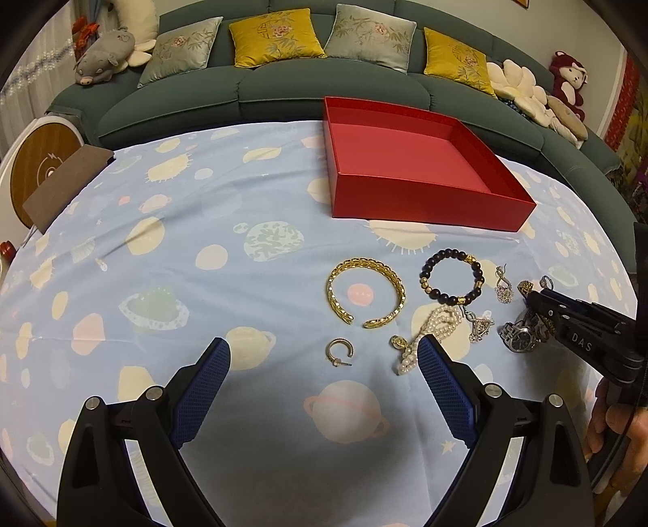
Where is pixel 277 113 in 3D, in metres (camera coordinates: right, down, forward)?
(-0.167, -0.553, 0.740)

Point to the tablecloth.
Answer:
(202, 251)

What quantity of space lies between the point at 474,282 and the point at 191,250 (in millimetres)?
253

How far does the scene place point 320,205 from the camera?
238 millimetres

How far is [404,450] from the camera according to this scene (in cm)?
12.1

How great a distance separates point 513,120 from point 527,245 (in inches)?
40.32

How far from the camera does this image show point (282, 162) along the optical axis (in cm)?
27.9

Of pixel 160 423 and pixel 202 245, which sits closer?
pixel 160 423

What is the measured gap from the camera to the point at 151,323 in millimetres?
156

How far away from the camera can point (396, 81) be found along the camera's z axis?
71.9 cm

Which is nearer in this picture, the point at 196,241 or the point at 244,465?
the point at 244,465

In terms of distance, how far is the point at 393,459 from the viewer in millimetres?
118

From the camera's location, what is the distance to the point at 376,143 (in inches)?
12.85

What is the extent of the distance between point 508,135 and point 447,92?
32.8 centimetres

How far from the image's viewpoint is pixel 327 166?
0.277m

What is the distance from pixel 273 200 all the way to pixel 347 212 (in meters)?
0.076

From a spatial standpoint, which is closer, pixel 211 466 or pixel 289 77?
pixel 211 466

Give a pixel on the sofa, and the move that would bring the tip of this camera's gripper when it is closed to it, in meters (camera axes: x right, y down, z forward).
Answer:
(283, 84), offset (-0.143, -0.672, 0.542)

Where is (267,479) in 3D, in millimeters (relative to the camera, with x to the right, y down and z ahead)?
(-34, 122, 107)
